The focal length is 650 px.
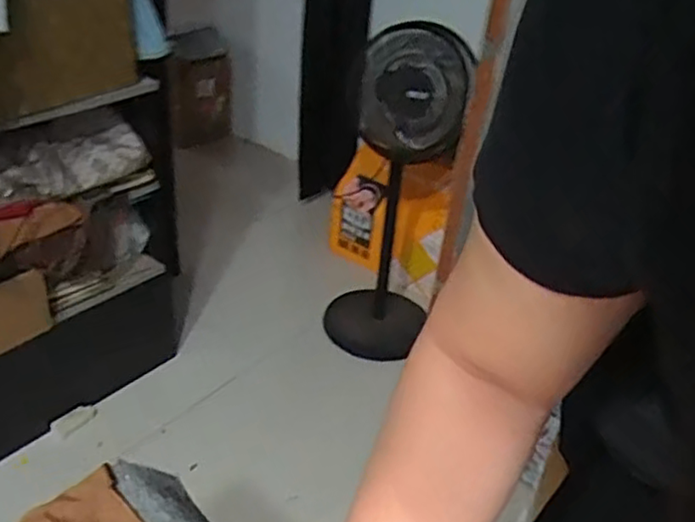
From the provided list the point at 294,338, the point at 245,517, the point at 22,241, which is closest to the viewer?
the point at 22,241

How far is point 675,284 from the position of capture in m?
0.414

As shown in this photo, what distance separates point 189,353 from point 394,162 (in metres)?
0.794

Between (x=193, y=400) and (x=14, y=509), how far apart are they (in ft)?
1.546

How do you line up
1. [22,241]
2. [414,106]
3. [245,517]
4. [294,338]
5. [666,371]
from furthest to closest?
[294,338], [414,106], [245,517], [22,241], [666,371]

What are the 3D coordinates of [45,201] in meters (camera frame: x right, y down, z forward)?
(-0.604, -0.118, 1.295)

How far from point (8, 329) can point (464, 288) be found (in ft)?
3.990

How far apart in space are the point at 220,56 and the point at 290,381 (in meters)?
1.557

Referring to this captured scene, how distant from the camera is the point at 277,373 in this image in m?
1.837

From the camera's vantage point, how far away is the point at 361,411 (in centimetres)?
170.3

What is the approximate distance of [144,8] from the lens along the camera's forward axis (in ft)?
4.167

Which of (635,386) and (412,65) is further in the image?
(412,65)

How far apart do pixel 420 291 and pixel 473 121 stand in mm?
565

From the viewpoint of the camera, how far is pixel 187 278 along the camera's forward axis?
2.066 meters

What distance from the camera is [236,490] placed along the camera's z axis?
146.4cm

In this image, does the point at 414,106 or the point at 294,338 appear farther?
the point at 294,338

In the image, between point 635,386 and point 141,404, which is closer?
point 635,386

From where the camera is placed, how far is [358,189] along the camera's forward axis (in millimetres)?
2104

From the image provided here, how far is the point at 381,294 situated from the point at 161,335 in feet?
2.182

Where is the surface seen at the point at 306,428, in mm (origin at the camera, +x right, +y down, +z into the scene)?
(-105, 427, 1648)

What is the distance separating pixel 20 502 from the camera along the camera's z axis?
1425 mm

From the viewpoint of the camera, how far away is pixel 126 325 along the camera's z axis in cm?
166.9

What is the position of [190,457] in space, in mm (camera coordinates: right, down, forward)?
(-371, 465, 1533)
